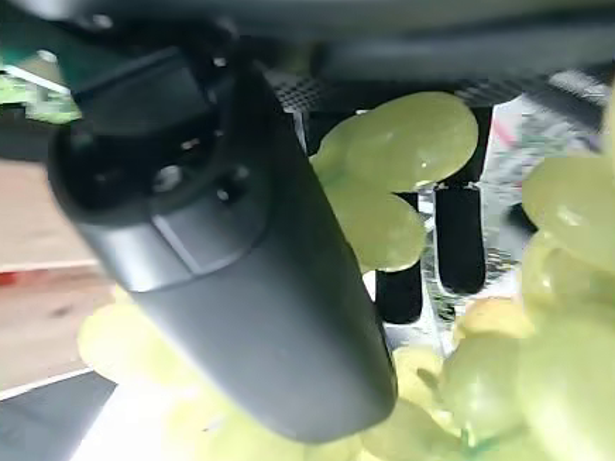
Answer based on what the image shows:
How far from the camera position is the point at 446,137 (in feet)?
0.311

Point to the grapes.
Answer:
(597,408)

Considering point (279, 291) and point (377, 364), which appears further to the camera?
point (377, 364)

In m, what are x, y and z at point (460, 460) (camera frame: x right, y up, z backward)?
(0.035, -0.053, -0.094)

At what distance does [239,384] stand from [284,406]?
11 mm

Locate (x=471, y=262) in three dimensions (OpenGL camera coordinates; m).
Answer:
(0.059, -0.011, -0.149)

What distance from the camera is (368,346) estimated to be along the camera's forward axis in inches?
3.30

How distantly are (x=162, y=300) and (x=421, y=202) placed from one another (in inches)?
4.90

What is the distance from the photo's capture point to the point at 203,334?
6.7 cm

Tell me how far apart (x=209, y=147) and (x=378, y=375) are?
0.195ft

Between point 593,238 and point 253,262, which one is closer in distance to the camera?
point 253,262

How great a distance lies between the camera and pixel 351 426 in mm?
89

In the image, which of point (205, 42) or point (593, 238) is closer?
point (205, 42)

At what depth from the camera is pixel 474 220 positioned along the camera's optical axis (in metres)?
0.151

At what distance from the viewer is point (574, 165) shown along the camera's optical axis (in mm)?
83

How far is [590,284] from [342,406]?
5.7 cm

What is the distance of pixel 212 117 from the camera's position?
5.8 cm

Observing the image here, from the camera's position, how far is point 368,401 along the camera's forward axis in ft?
0.285
